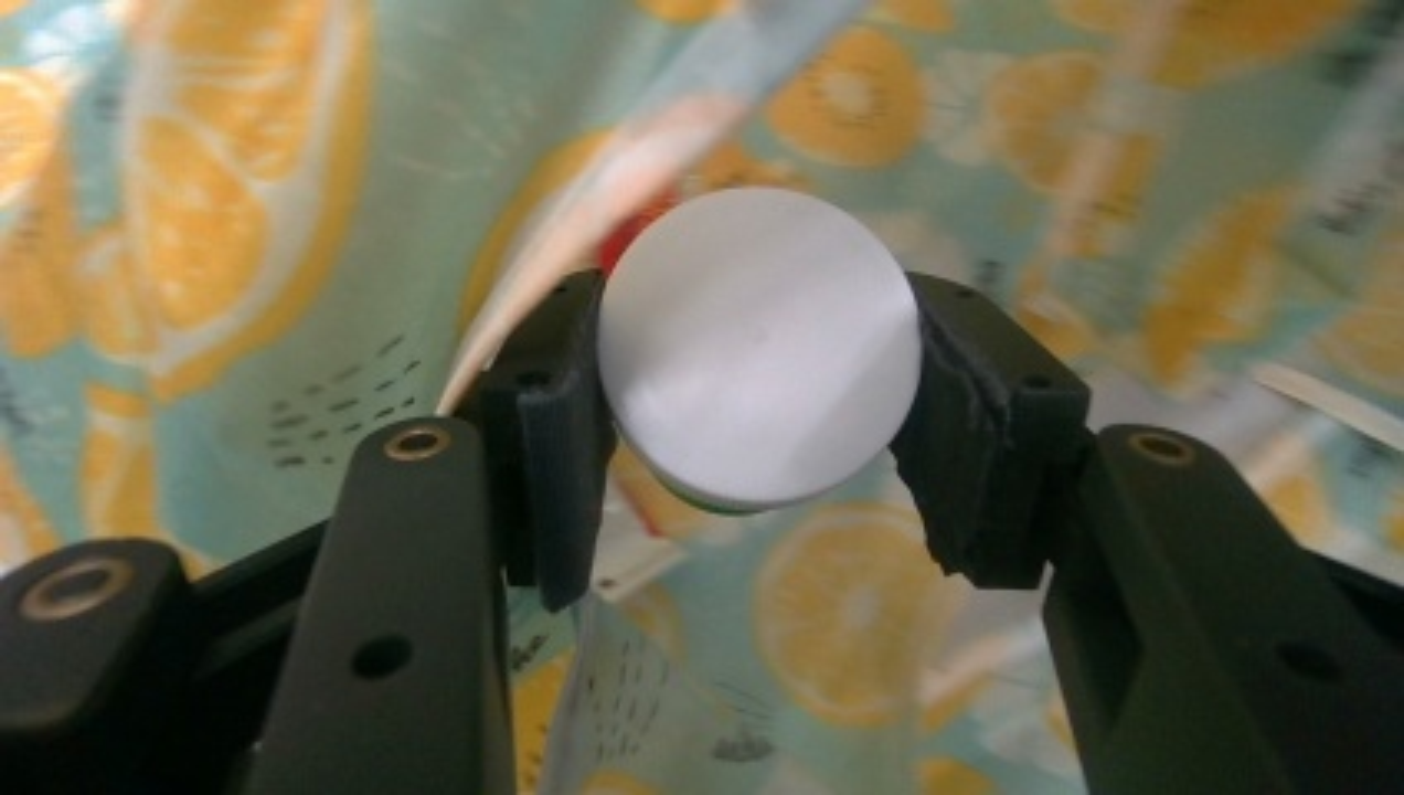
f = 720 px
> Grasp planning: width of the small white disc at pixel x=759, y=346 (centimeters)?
approx. 4.4 centimeters
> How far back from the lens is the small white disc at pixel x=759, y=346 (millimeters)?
approx. 93 millimeters
